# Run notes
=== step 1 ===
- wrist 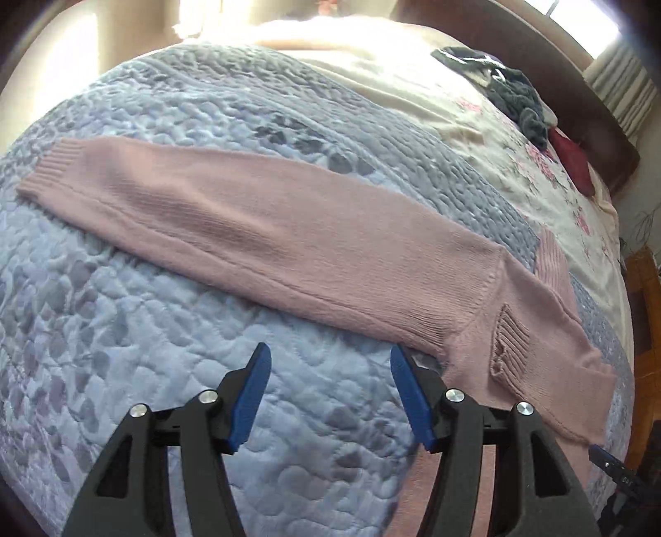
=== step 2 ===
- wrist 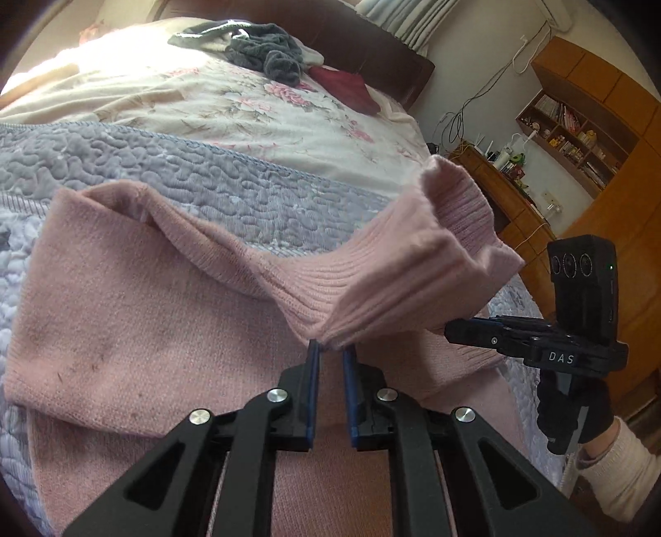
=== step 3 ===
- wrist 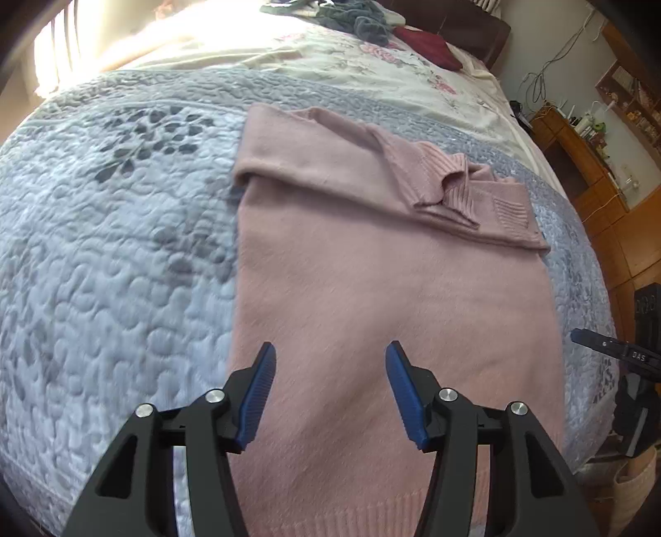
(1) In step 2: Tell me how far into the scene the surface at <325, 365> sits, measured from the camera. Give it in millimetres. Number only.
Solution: 162
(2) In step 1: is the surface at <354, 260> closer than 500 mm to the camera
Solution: Yes
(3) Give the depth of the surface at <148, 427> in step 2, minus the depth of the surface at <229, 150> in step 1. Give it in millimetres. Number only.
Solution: -118
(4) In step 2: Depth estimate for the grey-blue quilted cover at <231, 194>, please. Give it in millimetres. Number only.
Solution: 266
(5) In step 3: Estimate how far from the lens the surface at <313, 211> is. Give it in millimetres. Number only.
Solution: 243
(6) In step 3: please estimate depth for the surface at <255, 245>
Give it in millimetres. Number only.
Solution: 200
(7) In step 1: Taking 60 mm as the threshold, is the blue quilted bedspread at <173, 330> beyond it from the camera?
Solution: Yes
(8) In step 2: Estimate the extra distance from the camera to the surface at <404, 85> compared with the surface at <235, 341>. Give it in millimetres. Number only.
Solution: 1121
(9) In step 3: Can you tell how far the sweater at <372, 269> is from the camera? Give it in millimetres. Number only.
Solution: 231
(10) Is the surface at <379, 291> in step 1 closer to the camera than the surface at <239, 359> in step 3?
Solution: No
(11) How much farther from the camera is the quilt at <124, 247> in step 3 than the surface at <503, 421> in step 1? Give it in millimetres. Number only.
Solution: 100
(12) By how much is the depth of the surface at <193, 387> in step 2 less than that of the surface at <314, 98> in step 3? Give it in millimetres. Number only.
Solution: 245
